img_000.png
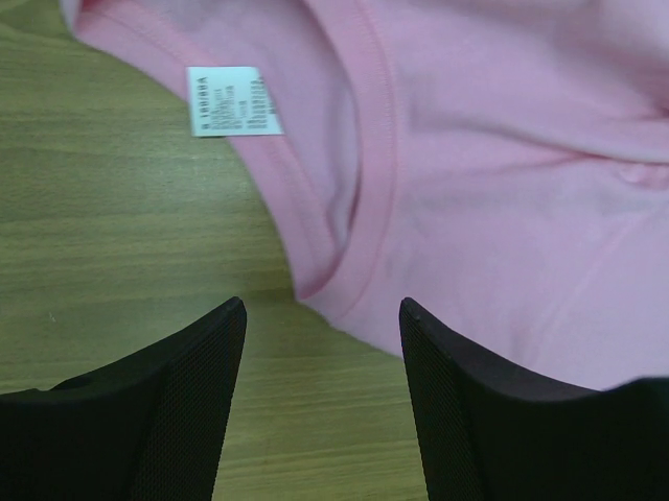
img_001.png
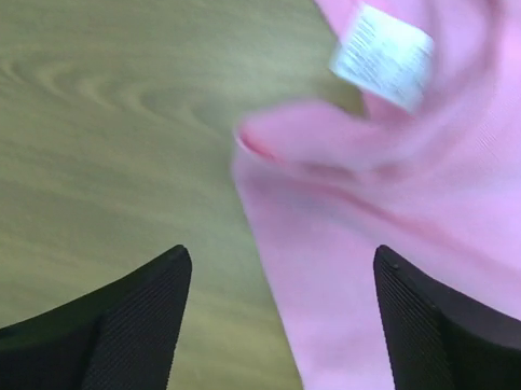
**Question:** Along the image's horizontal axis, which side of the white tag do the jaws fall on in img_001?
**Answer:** left

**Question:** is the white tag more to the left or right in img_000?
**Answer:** left

